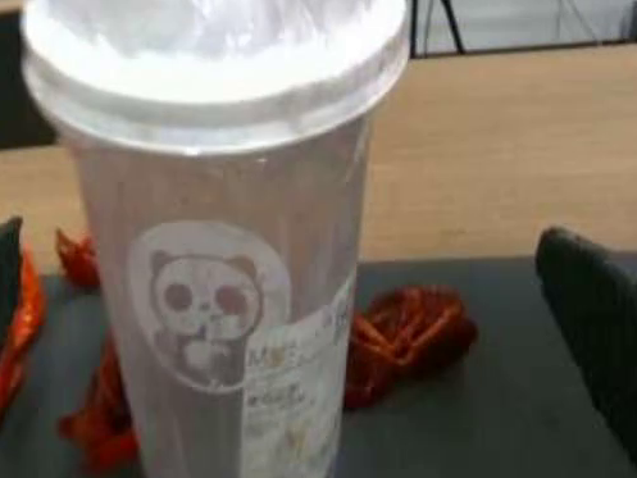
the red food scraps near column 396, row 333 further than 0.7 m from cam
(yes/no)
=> No.
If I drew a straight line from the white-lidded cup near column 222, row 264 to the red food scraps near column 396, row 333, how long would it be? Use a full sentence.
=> Going straight from the white-lidded cup near column 222, row 264 to the red food scraps near column 396, row 333 covers 0.155 m.
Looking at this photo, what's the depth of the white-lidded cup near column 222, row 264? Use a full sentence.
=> The range from the camera to the white-lidded cup near column 222, row 264 is 0.133 m.
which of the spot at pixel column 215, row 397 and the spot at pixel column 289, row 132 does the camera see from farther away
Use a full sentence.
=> Given the spot at pixel column 215, row 397 and the spot at pixel column 289, row 132, the farther one from the lens is the spot at pixel column 215, row 397.
